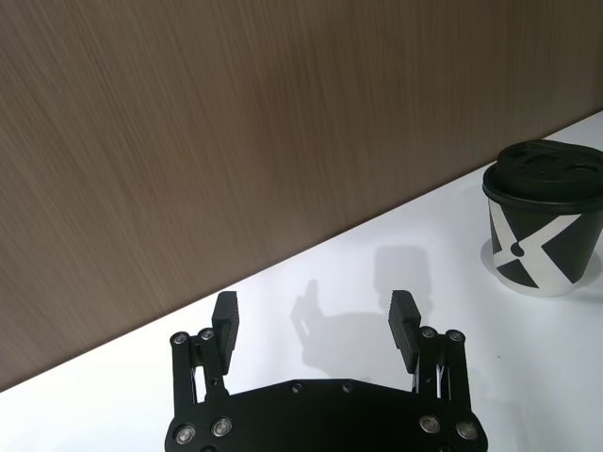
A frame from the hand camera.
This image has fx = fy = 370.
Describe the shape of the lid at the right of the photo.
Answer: The lid is round.
Could you tell me how far apart the cup @ x=545, y=226 and the surface at x=32, y=318 really are? Measure in mm. Use a full sentence.
Answer: A string stretched from the cup @ x=545, y=226 to the surface at x=32, y=318 would measure 435 mm.
Which is farther from the spot the photo was taken from, the surface at x=102, y=369 or the cup @ x=545, y=226? Use a full sentence.
Answer: Of the two, the surface at x=102, y=369 and the cup @ x=545, y=226, the farther is the surface at x=102, y=369.
Is the surface at x=32, y=318 more distant from the camera than 200 mm? True or false?
Answer: True
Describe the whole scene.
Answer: A black two-fingered gripper reaches over a white surface, casting a shadow on it. A black and white cup with a black lid stands on the right. A brown wood-grain panel rises behind the surface.
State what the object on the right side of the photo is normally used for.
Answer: It is normally used for holding a drink, such as coffee.
